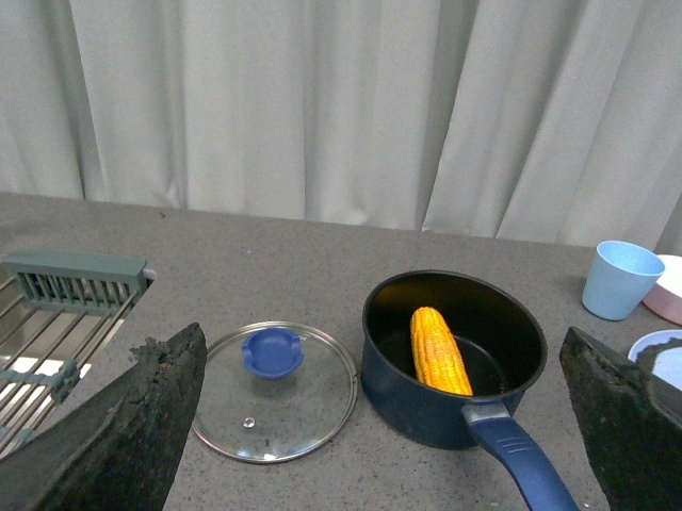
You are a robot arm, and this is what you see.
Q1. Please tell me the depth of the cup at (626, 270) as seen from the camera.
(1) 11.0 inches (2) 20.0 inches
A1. 2

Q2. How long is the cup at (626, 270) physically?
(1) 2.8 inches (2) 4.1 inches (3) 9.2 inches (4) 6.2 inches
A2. 2

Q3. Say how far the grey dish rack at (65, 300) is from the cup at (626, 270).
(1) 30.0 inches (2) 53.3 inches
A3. 1

